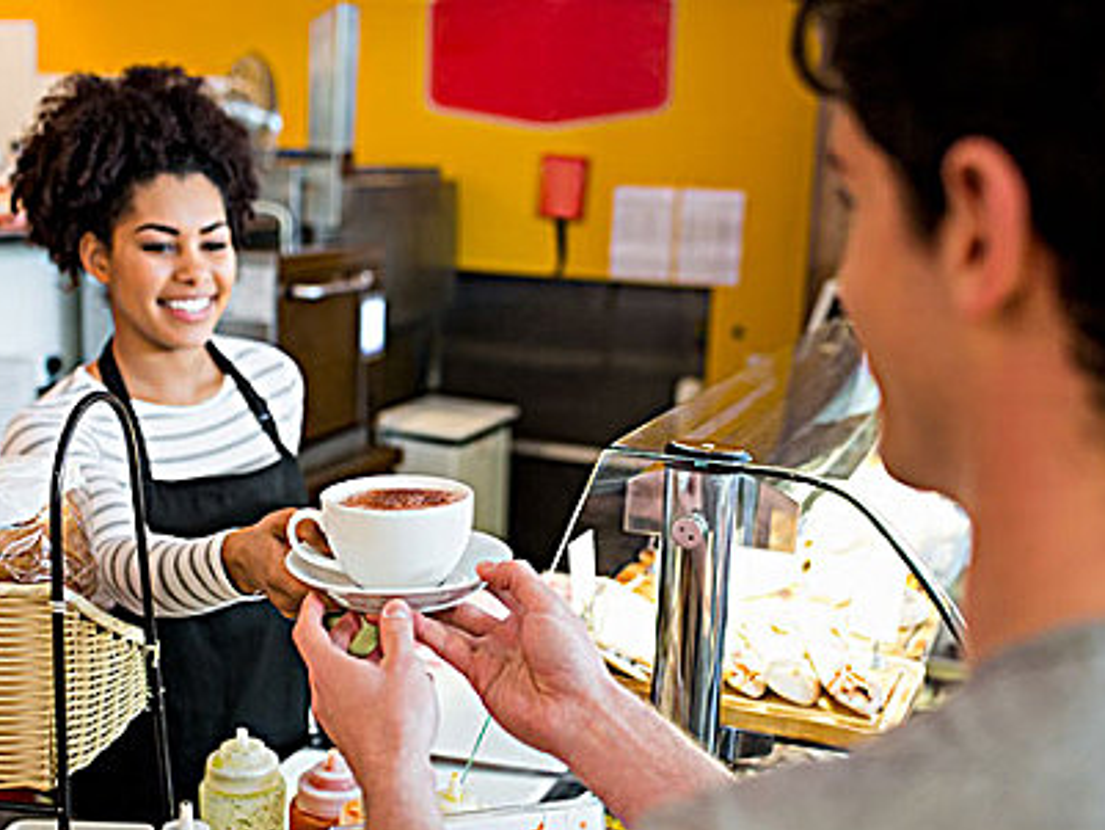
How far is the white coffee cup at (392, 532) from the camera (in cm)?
135.6
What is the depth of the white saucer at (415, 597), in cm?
137.3
